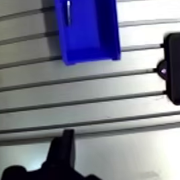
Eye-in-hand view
please estimate depth for the blue bin at pixel x=91, y=51
[A] 162 centimeters [B] 90 centimeters [C] 49 centimeters

C

At what distance from the camera does the slotted table at pixel x=45, y=97 appear?
[A] 54 centimeters [B] 255 centimeters [C] 118 centimeters

A

Say the depth of the surface at x=137, y=55.
[A] 29 centimeters [B] 16 centimeters [C] 9 centimeters [D] 51 centimeters

D

between the surface at x=79, y=80 and the surface at x=119, y=57 which is further from camera
[A] the surface at x=79, y=80 [B] the surface at x=119, y=57

A

What is the distance between the camera and the surface at x=38, y=93?
[A] 15 centimeters [B] 54 centimeters [C] 103 centimeters [D] 28 centimeters

B

Under 20 centimeters from the camera, the surface at x=134, y=114?
[A] No [B] Yes

A

Measure how far the surface at x=79, y=80 and the slotted table at pixel x=45, y=97 are from each other.
[A] 15 centimeters [B] 8 centimeters

B

